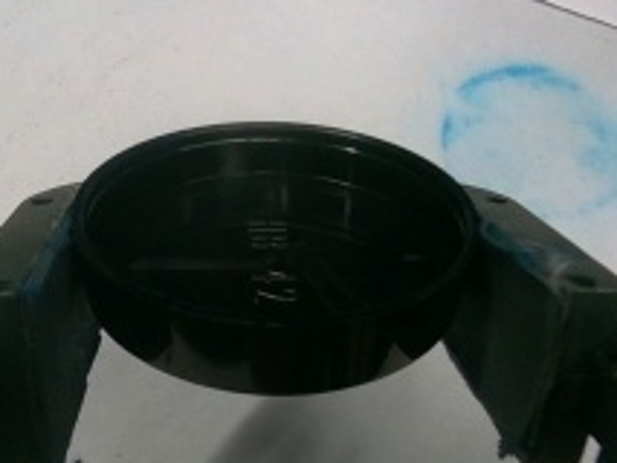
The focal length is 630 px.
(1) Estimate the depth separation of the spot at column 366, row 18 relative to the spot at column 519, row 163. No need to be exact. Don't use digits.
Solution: three centimetres
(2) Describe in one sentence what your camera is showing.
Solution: A glossy black round cap-like object sits between two dark gripper jaws above a whitish surface with a blue ring-shaped smudge on it.
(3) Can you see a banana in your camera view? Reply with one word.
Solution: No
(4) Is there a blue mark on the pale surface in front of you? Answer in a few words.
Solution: Yes, a blue smudge.
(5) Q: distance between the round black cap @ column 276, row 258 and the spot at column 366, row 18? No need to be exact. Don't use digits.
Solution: eleven centimetres
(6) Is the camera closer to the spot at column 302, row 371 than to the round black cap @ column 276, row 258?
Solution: yes
